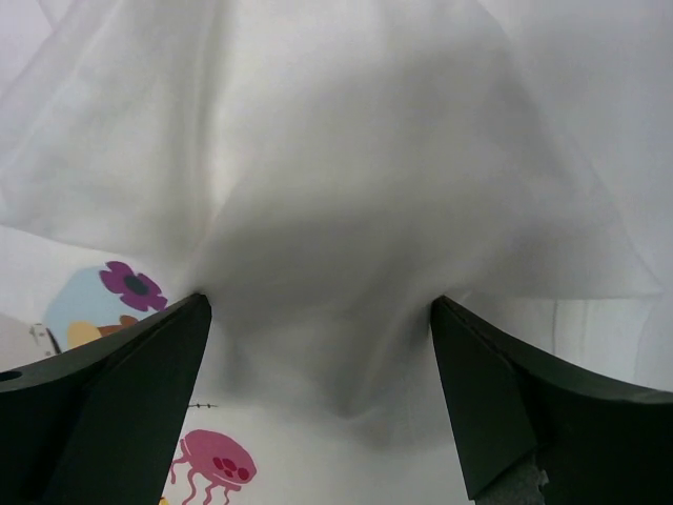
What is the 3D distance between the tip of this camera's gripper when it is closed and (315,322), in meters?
0.007

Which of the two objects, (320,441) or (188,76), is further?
(320,441)

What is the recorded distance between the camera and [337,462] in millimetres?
174

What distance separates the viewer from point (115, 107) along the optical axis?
130 mm

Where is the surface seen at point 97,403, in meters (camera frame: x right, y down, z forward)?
(-0.047, 0.028, 0.080)

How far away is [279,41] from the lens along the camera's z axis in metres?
0.12

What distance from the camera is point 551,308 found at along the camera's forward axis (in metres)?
0.14

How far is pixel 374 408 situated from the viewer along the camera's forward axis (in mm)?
164

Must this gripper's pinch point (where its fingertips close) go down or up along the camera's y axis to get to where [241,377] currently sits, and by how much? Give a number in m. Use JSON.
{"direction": "down", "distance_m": 0.031}

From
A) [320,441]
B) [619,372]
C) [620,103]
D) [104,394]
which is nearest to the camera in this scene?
[104,394]

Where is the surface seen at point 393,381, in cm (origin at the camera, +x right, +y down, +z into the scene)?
(2.2, 4.7, 15.8)

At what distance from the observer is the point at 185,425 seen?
0.576 ft

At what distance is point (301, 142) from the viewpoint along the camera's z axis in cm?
12.9

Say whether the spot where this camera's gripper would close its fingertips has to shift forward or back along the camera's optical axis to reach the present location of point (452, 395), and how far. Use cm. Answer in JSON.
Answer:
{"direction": "back", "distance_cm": 2.7}

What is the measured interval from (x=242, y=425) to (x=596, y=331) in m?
0.14

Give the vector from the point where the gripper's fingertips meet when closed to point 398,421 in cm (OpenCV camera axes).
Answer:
(3.1, 4.9, 1.5)

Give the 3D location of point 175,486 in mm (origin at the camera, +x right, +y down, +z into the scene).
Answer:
(-75, 106, 190)

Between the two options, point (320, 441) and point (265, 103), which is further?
point (320, 441)

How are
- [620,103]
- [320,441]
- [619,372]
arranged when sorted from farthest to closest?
[320,441], [619,372], [620,103]

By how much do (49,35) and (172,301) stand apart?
94 mm

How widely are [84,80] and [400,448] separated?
0.576ft

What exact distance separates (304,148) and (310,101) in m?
0.01

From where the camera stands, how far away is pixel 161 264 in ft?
0.49

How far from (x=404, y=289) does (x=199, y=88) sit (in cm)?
9.3

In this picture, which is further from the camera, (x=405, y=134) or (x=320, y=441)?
(x=320, y=441)

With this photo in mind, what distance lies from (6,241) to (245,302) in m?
0.09

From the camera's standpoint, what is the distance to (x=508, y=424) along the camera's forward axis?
8.4 cm
